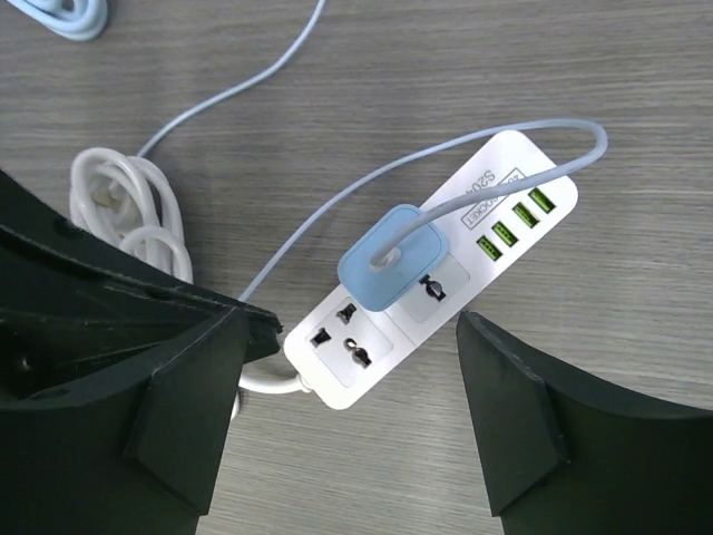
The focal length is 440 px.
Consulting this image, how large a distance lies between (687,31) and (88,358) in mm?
291

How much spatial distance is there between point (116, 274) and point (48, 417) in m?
0.10

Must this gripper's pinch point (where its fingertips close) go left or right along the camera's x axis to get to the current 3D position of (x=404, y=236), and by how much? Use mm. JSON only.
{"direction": "right", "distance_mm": 20}

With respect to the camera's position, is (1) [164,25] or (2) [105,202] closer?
(2) [105,202]

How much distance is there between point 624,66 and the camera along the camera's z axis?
0.21 meters

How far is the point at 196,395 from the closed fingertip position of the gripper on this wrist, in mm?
60

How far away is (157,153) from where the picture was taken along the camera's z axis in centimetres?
27.6

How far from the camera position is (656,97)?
0.21 metres

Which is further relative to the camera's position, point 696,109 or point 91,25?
point 91,25

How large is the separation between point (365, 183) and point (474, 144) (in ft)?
0.20

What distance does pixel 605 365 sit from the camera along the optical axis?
21.8cm

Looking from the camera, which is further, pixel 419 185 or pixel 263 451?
pixel 263 451

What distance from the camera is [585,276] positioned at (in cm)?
21.9

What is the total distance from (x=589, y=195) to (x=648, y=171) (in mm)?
29

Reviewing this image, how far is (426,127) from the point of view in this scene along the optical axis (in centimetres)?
23.6

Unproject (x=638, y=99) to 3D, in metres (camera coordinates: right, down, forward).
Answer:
(0.137, -0.082, 0.211)

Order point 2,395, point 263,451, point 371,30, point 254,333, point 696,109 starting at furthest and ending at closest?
point 263,451 → point 371,30 → point 696,109 → point 254,333 → point 2,395

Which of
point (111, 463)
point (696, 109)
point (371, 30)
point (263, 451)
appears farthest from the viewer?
point (263, 451)

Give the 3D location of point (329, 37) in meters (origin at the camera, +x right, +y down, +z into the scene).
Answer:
(-0.017, -0.131, 0.247)

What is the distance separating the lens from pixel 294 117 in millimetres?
254

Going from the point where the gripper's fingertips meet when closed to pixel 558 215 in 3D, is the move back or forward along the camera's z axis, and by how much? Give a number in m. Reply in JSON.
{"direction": "forward", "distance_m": 0.044}

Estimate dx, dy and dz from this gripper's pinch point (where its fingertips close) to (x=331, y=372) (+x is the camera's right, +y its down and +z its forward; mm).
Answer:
(-11, 35, 71)

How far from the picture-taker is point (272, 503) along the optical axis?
10.40 inches

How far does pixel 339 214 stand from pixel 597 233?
13.5 centimetres

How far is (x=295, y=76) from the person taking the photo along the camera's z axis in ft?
0.83

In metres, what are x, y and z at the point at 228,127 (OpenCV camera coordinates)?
(-0.078, -0.085, 0.264)

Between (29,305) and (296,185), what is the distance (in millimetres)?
158
